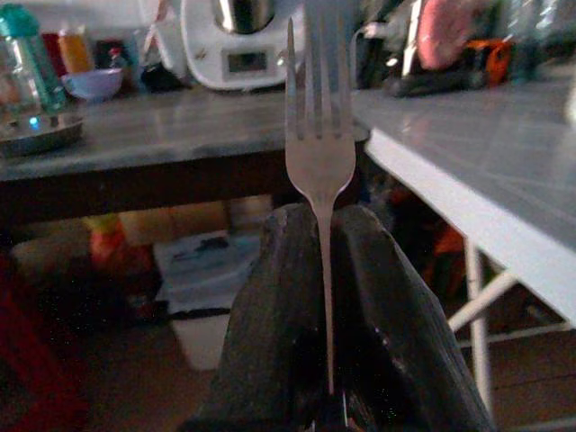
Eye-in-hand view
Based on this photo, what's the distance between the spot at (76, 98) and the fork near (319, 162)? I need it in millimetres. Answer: The real-world distance between the spot at (76, 98) and the fork near (319, 162) is approximately 979 millimetres.
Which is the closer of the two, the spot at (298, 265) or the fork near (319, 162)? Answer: Of the spot at (298, 265) and the fork near (319, 162), the camera is closer to the spot at (298, 265).
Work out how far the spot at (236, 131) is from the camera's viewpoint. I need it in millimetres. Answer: In this image, the depth of the spot at (236, 131) is roughly 534 millimetres.
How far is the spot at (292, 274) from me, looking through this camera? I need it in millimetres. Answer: Seen from the camera, the spot at (292, 274) lies at a depth of 66 millimetres.
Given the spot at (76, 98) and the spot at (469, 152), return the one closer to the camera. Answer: Of the spot at (76, 98) and the spot at (469, 152), the lower depth value goes to the spot at (469, 152).
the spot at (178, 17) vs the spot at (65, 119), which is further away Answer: Between the spot at (178, 17) and the spot at (65, 119), the more distant from the lens is the spot at (178, 17).
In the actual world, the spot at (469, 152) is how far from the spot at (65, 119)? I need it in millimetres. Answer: The Euclidean distance from the spot at (469, 152) to the spot at (65, 119) measures 584 millimetres.
